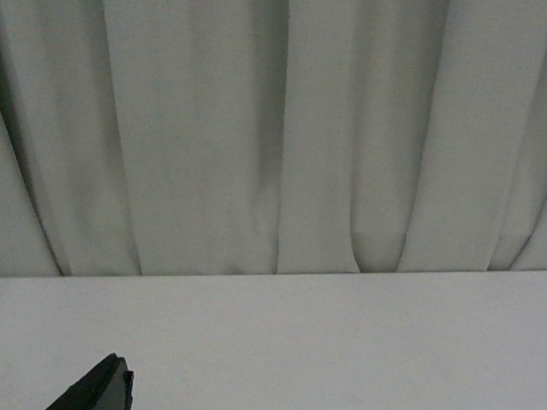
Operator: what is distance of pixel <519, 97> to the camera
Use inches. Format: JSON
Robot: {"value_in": 17.7}
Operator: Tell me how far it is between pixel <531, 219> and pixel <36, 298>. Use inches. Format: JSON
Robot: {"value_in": 20.4}
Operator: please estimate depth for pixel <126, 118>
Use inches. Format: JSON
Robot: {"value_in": 18.2}
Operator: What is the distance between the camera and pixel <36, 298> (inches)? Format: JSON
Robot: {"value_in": 21.6}
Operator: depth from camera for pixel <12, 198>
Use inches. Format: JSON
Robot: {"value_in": 20.4}
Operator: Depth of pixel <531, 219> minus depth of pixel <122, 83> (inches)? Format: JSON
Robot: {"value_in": 3.8}
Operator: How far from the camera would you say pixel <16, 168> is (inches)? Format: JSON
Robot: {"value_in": 19.9}
